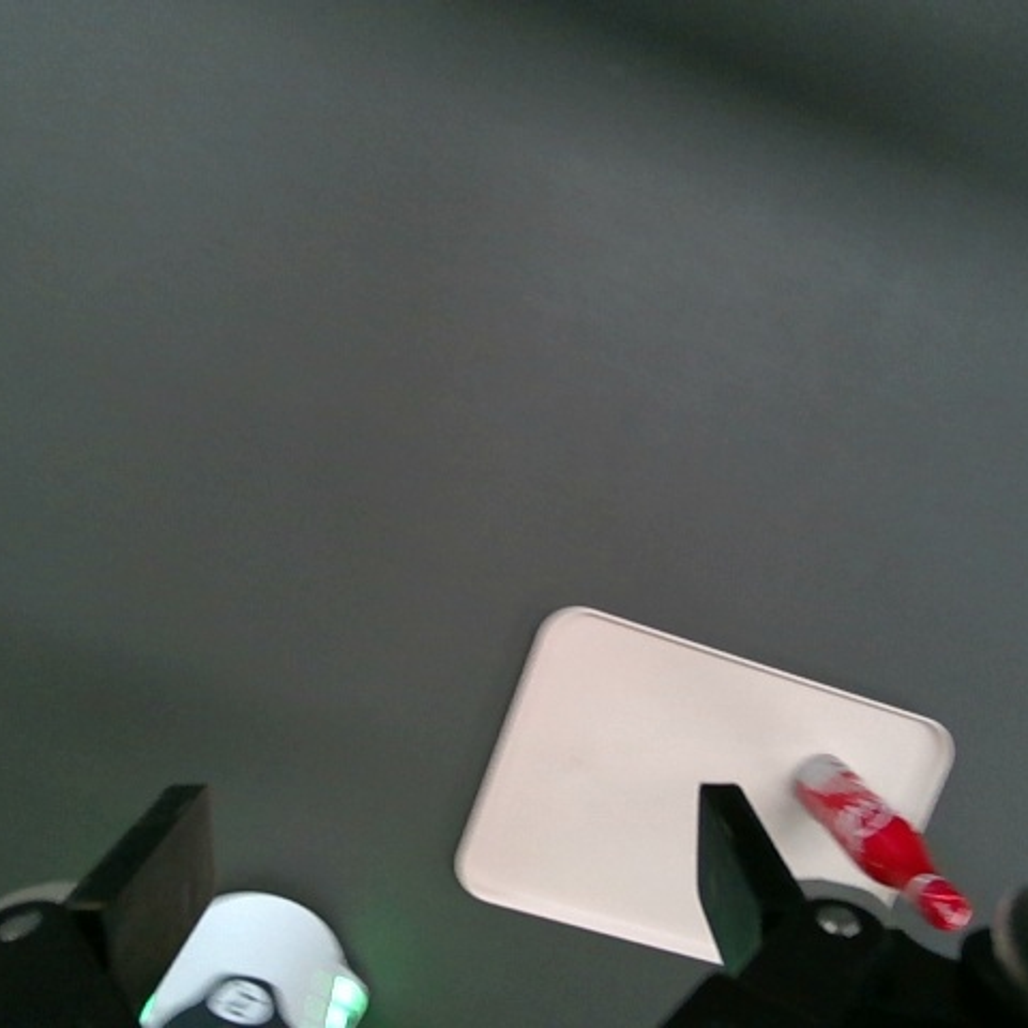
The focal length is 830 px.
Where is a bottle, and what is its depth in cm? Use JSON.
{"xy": [853, 812], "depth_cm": 62.2}
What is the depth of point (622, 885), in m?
0.701
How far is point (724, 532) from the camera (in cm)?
67.2
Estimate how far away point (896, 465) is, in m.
0.678
